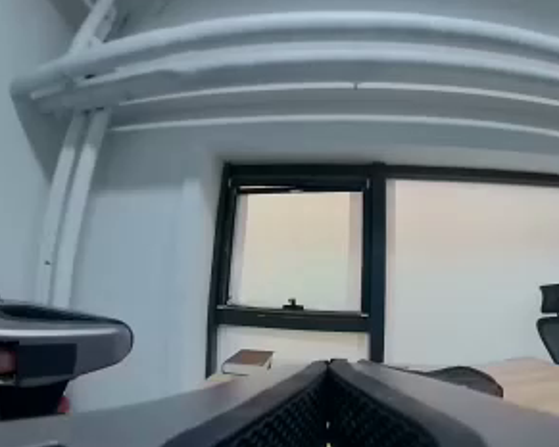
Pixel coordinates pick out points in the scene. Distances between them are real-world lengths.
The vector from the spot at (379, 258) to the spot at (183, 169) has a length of 3.7 feet.
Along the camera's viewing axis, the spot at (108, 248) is 5.0 feet out.
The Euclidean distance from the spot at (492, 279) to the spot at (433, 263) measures 1.2 feet.
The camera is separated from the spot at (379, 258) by 4.7 feet.
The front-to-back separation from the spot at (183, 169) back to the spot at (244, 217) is 0.7 feet.
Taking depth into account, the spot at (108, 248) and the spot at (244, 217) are 2.6 feet apart.
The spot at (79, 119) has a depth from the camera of 4.8 feet.
